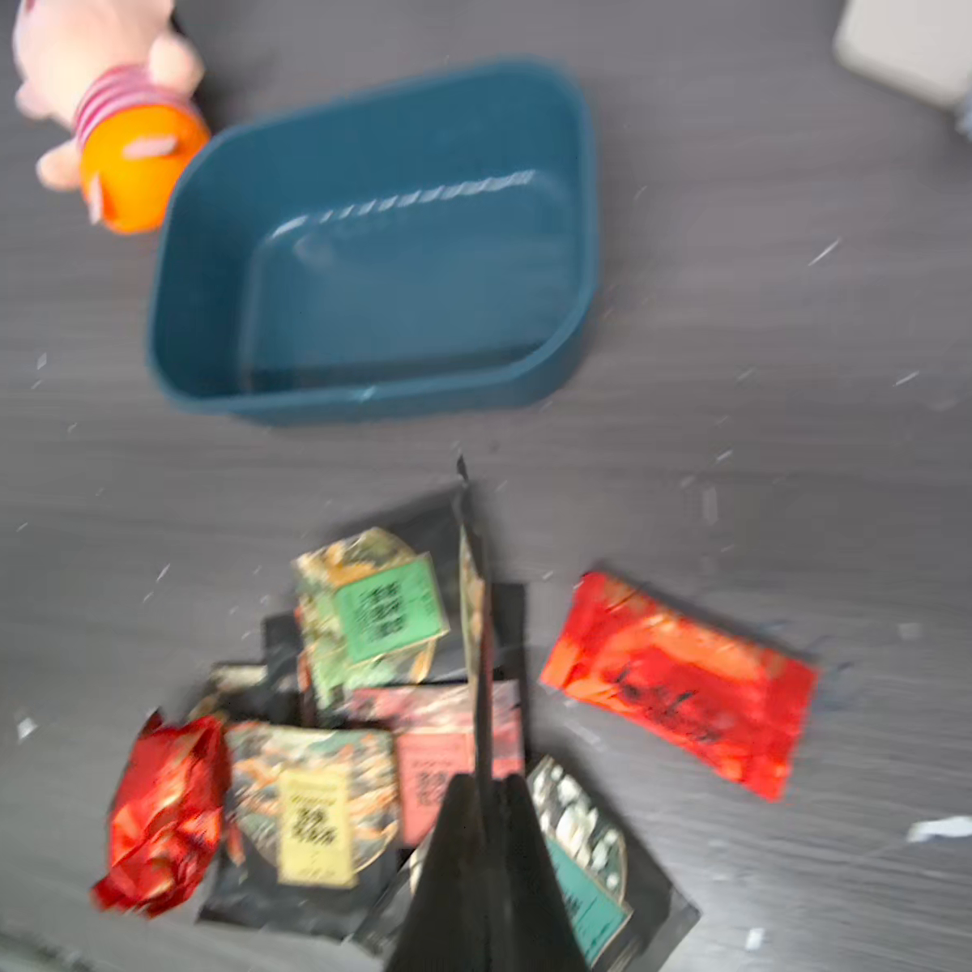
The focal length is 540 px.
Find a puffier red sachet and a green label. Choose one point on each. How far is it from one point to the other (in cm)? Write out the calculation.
Puffier red sachet: pixel (718, 693), depth ≈ 23.7 cm
Green label: pixel (389, 605), depth ≈ 26.5 cm
Gap in the image plane ≈ 15.2 cm
Depth gap = 26.5 - 23.7 = 2.8 cm
Distance = sqrt(gap in the image plane^2 + depth gap^2) = sqrt(15.2^2 + 2.8^2) = 15.5 cm
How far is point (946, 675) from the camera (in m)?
0.226
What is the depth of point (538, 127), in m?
0.295
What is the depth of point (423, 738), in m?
0.246
